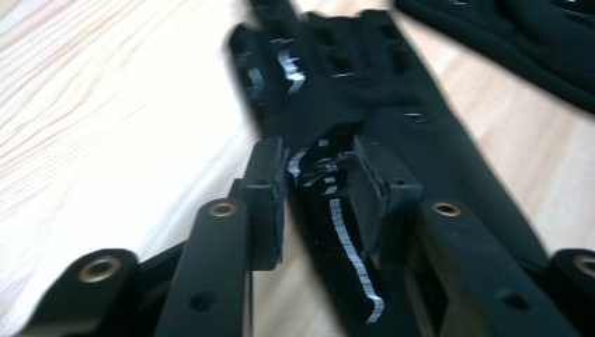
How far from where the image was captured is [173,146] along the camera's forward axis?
134mm

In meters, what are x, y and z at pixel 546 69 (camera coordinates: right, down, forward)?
(0.142, -0.056, 0.171)

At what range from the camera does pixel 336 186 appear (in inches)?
4.56

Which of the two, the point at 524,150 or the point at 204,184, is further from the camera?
the point at 524,150

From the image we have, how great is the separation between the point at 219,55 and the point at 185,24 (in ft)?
0.086

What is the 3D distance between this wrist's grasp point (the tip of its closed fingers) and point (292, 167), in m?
0.015

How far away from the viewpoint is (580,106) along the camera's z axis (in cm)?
17.6

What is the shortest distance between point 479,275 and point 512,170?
0.424 ft

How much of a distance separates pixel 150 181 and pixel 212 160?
2.7 cm

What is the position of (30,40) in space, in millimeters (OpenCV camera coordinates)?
(-126, -61, 143)

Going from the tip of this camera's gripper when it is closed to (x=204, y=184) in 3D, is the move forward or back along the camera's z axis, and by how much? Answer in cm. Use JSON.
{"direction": "forward", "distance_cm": 1.8}

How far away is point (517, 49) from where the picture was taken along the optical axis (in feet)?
0.563

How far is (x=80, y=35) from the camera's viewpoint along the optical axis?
0.148 m

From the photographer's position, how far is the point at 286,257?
0.407ft

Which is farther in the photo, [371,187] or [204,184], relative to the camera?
[204,184]

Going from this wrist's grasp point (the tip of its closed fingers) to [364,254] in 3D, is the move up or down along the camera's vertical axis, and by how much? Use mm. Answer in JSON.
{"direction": "down", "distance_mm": 24}

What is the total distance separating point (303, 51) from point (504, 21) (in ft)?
0.408

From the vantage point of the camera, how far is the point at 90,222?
0.119m

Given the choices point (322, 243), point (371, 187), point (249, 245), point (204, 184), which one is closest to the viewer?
point (249, 245)

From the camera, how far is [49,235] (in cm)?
11.5

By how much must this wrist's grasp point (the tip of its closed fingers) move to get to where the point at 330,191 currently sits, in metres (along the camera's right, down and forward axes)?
(0.002, 0.002, 0.003)

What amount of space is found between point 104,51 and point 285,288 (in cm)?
14.0

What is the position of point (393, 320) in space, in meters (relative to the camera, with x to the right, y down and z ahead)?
(0.032, 0.051, 0.100)

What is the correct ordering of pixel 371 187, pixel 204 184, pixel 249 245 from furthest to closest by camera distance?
pixel 204 184, pixel 371 187, pixel 249 245

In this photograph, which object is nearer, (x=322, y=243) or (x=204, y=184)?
(x=322, y=243)

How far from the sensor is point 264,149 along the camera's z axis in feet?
0.321

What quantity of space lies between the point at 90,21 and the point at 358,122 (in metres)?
0.143
